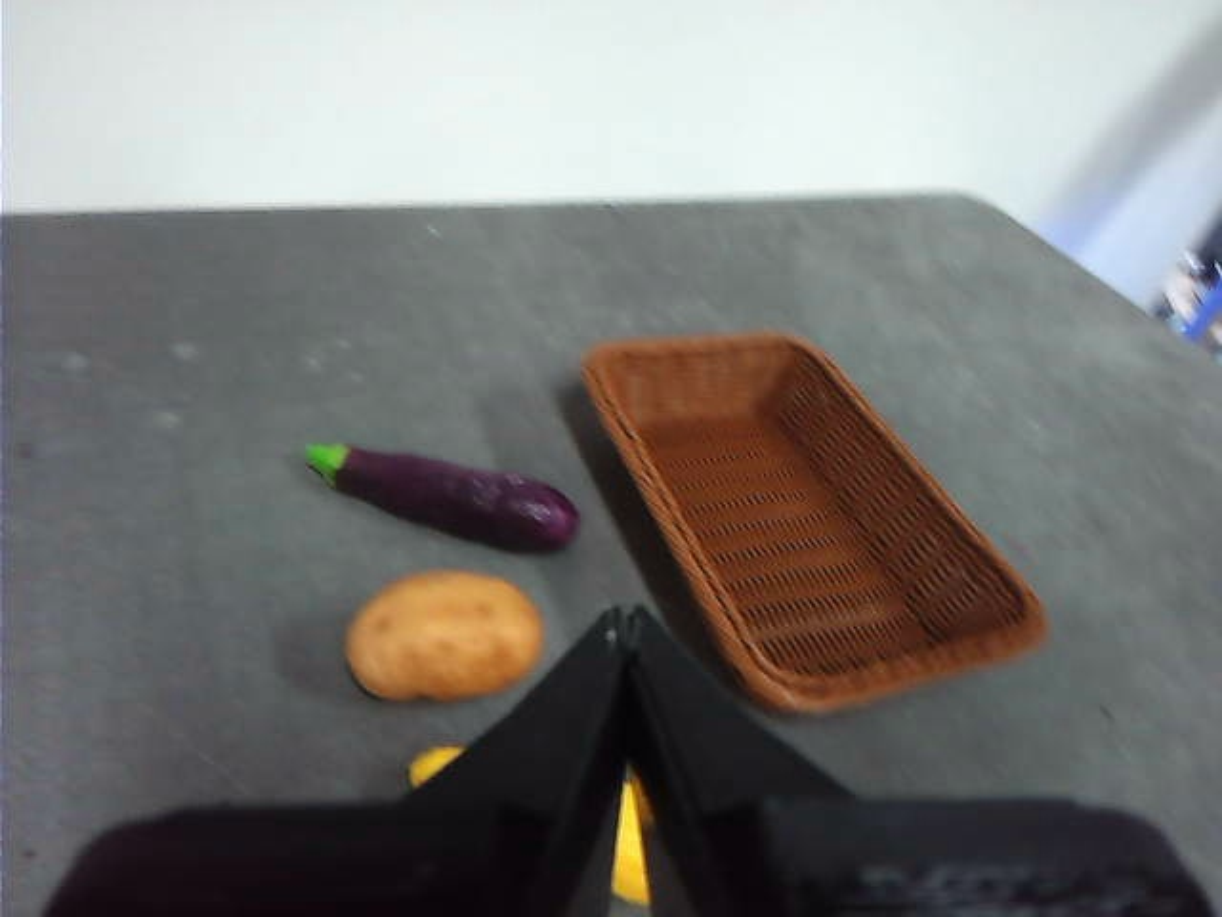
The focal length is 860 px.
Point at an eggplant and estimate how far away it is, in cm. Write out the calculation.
Location: (493, 507)
Endpoints: (308, 460), (576, 527)
Size in pixels = sqrt((576 - 308)^2 + (527 - 460)^2) = 276 px
Actual size: about 16.8 cm
Distance from the camera = focal length * actual size / size in pixels = 860 * 16.8 / 276 = 52.3 cm
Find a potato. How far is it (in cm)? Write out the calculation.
Location: (443, 635)
Endpoints: (348, 635), (541, 635)
Size in pixels = 541 - 348 = 193 px
Actual size: about 9.1 cm
Distance from the camera = focal length * actual size / size in pixels = 860 * 9.1 / 193 = 40.5 cm
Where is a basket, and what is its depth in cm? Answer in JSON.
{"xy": [846, 587], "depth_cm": 54.9}
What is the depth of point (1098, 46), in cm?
103.4
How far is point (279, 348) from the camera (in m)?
0.612
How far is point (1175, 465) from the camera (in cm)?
75.4
